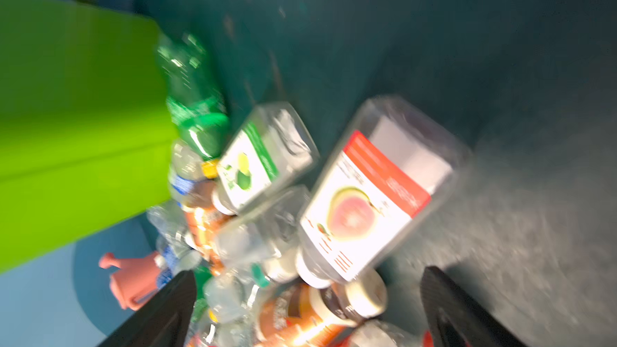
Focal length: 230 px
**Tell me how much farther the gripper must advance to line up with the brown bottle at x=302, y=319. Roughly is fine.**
6cm

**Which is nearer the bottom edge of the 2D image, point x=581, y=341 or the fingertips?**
point x=581, y=341

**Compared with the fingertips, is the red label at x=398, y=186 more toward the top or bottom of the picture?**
top

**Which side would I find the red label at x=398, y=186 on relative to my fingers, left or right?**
right

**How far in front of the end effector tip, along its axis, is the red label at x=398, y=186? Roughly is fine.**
4cm

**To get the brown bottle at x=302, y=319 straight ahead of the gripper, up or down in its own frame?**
down

